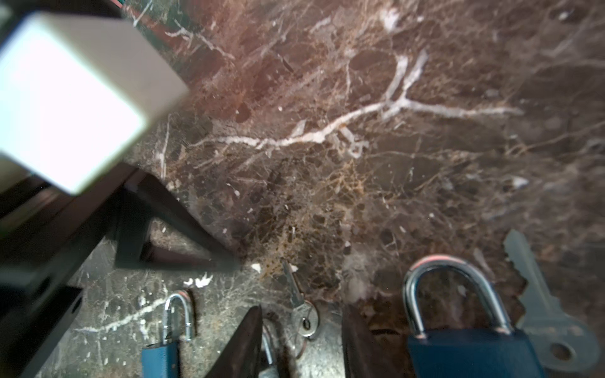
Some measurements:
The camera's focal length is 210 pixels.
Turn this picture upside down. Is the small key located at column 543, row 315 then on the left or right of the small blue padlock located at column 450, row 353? Left.
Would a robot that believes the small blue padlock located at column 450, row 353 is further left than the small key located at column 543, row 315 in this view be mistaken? No.
